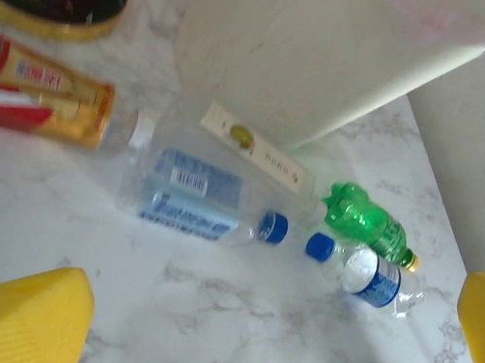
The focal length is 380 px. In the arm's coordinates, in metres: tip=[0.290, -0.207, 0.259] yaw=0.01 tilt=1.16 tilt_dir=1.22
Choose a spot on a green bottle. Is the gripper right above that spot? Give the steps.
Green bottle: at (355, 216)
Where the gripper would land: (57, 346)
Offset right in the image ≈ 0.274 m
Offset up in the image ≈ 0.154 m
Image right, in the arm's axes = (cos(yaw), sin(yaw)) = (cos(0.01), sin(0.01)) = (1.000, 0.010)
Image up, in the arm's axes = (-sin(yaw), cos(yaw)) = (-0.010, 1.000)
Move = offset right × image right + offset up × image up = 0.274 × (1.000, 0.010) + 0.154 × (-0.010, 1.000) = (0.272, 0.157) m
Goal = tip + move = (0.290, -0.207) + (0.272, 0.157) = (0.562, -0.050) m
Length of the move = √(0.272² + 0.157²) = 0.314 m
Lined up (within 0.02 m)? 0.314 ≥ 0.02, so no
